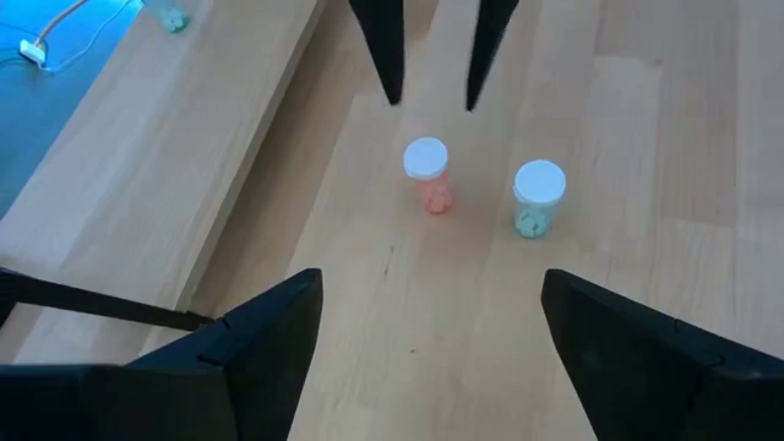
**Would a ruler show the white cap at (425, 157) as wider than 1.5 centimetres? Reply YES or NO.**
YES

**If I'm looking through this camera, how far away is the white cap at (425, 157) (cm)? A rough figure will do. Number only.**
24

